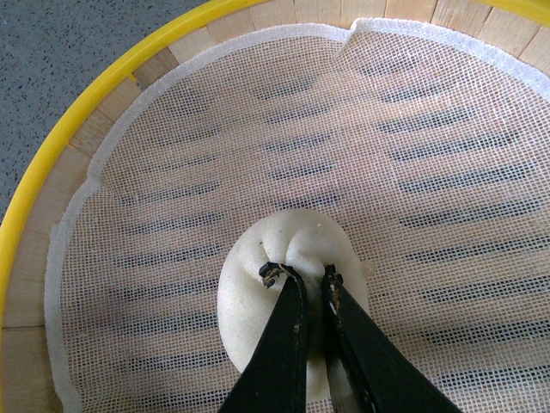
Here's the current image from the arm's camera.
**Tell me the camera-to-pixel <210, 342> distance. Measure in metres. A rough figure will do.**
0.13 m

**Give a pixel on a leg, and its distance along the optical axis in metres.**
No leg in this image

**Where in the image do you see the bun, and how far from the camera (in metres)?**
<250, 293>, 0.09 m

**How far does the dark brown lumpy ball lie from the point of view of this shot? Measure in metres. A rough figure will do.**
No dark brown lumpy ball in this image

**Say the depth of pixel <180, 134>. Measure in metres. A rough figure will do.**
0.16 m

